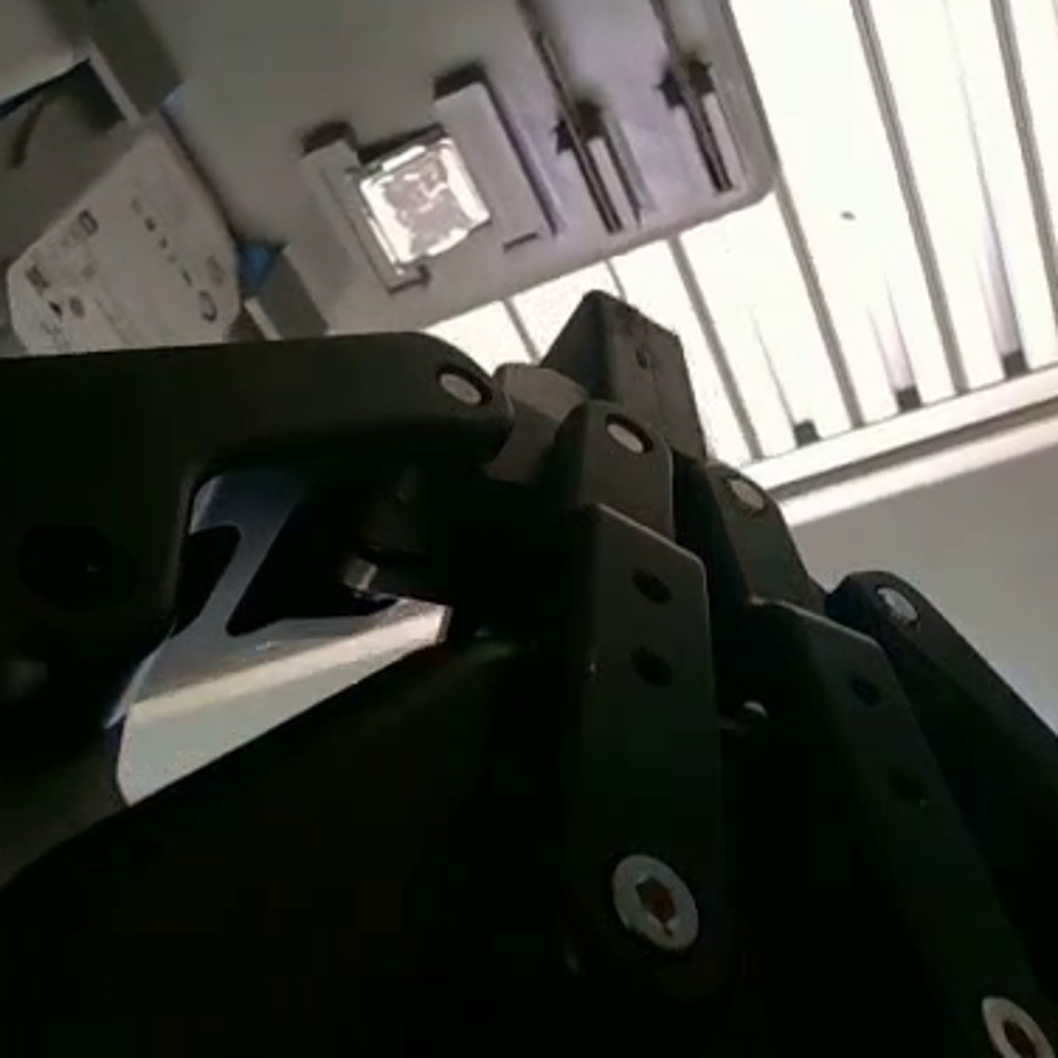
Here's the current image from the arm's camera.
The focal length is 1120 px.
What's the actual width across the square silver processor chip? [mm] Side to side, the width of the square silver processor chip is about 35 millimetres.
depth from camera for the square silver processor chip
[mm] The image puts the square silver processor chip at a depth of 356 millimetres.
